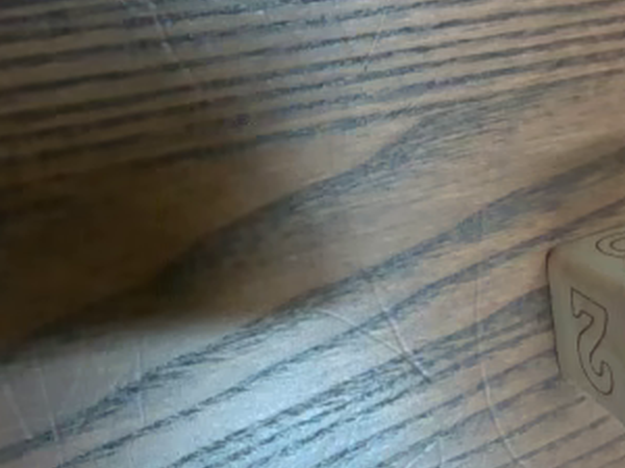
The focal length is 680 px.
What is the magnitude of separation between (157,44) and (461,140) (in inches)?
2.06

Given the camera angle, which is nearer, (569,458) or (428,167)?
(428,167)

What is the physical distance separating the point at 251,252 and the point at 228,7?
0.039m

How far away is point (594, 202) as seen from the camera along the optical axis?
12.9cm

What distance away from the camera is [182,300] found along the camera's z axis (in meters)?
0.119

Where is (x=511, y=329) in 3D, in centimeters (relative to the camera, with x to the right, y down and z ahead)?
(4.1, 2.0, 13.3)

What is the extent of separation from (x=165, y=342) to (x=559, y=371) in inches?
3.15

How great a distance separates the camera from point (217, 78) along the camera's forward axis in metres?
0.111

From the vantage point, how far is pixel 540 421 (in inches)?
5.53

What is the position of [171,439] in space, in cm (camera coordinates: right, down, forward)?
(-2.5, 3.7, 12.5)

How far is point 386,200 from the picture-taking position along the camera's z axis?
121 mm

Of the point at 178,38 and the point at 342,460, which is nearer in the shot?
the point at 178,38

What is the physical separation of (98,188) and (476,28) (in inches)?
2.65

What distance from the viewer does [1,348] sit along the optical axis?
0.116m

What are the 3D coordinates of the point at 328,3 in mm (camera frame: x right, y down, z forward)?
(3, -37, 111)

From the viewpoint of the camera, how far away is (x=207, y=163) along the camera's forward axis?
11.4 centimetres

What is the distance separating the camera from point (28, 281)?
4.50 inches

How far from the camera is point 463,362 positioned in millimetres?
133

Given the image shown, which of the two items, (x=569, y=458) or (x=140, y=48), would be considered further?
(x=569, y=458)

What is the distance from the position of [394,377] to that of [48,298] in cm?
6.2
